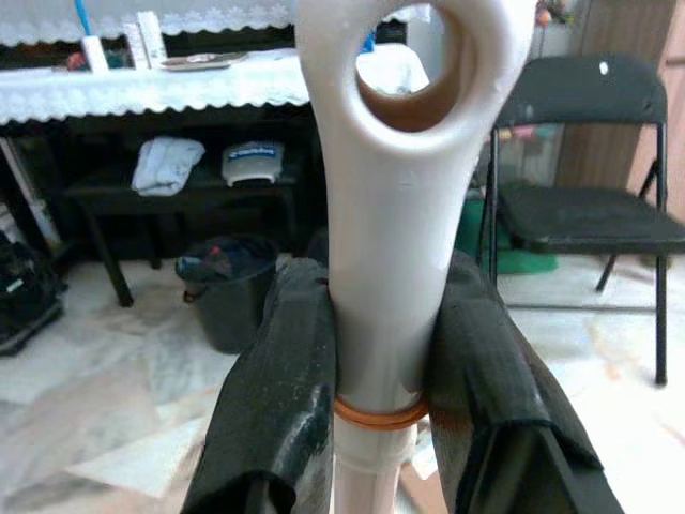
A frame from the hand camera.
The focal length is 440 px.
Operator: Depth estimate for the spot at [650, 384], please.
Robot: about 1063 millimeters
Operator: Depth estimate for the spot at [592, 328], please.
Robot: about 1249 millimeters
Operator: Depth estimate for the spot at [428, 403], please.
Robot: about 88 millimeters
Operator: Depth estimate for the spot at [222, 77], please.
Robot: about 1165 millimeters
